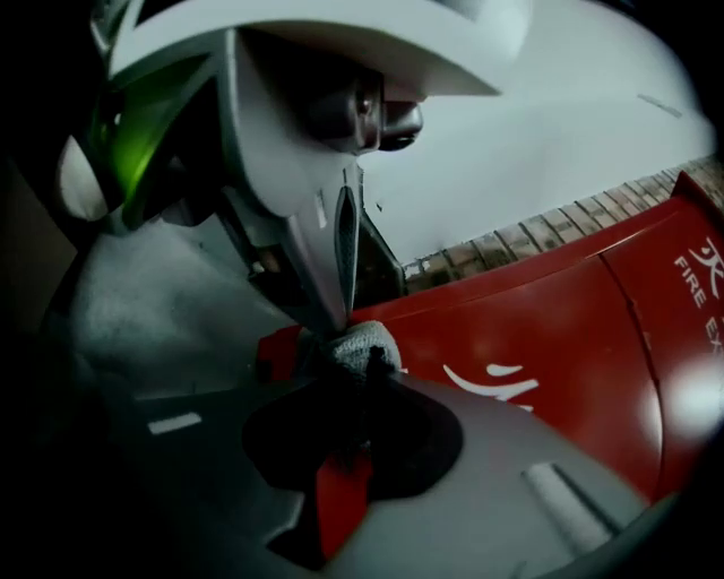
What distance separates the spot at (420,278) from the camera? 36.2 cm.
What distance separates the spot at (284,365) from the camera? 16.0 cm.
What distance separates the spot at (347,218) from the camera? 11.0 cm.
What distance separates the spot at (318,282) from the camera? 7.3 cm.
